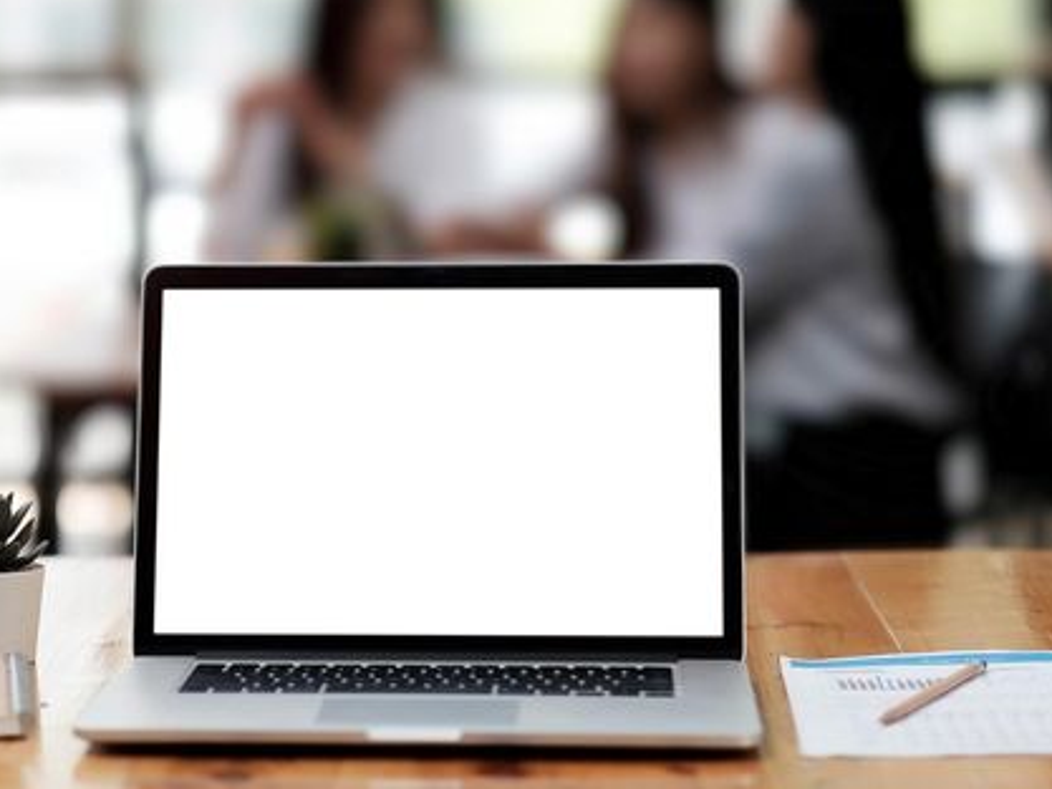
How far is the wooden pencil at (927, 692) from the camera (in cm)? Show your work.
Opposite edges: (879, 723), (986, 662)
Physical size across the view ≈ 7.4 cm
Size in pixels = √((986 − 879)² + (723 − 662)²) = 123 px
Focal length ≈ 2210 px
Depth = focal length × physical size ÷ size in pixels = 2210 × 7.4 ÷ 123 = 133.0 cm
